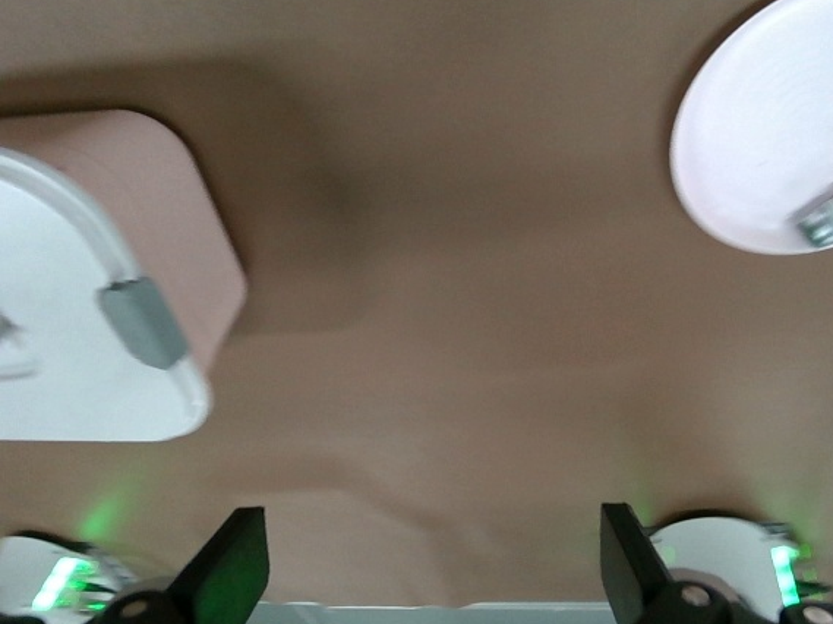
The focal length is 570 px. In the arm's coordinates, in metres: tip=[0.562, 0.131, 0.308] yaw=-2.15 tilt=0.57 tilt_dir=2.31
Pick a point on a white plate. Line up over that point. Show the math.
White plate: at (822, 85)
Going straight down, the gripper lands at: (518, 126)
Error right in the picture ≈ 0.196 m
Error up in the picture ≈ 0.037 m
Picture right, in the arm's axes = (cos(yaw), sin(yaw)) = (cos(-2.15), sin(-2.15)) = (-0.547, -0.837)
Picture up, in the arm's axes = (-sin(yaw), cos(yaw)) = (0.837, -0.547)
Move = error right × picture right + error up × picture up = 0.196 × (-0.547, -0.837) + 0.037 × (0.837, -0.547) = (-0.076, -0.184) m
Target = tip + move = (0.562, 0.131) + (-0.076, -0.184) = (0.486, -0.053) m
Length of the move = √((-0.076)² + (-0.184)²) = 0.199 m
Lined up already (within 0.02 m)? 0.199 ≥ 0.02, so no
